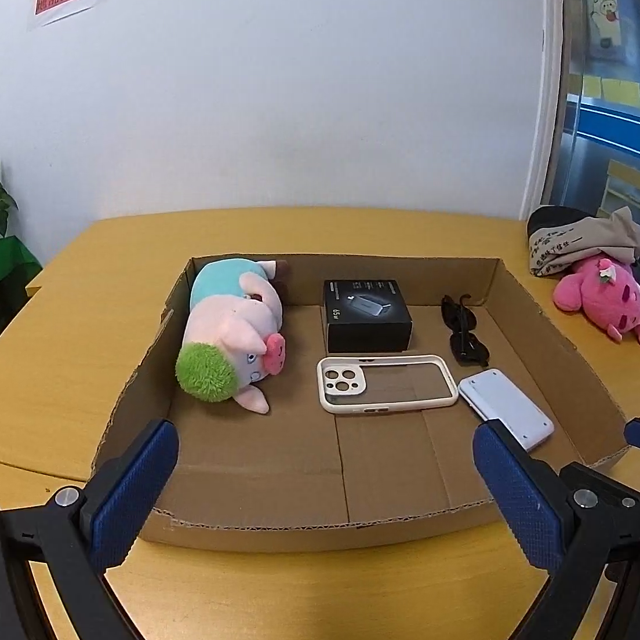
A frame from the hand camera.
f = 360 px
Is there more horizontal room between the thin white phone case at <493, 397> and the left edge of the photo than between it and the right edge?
yes
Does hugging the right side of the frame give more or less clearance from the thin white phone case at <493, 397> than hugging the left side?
less
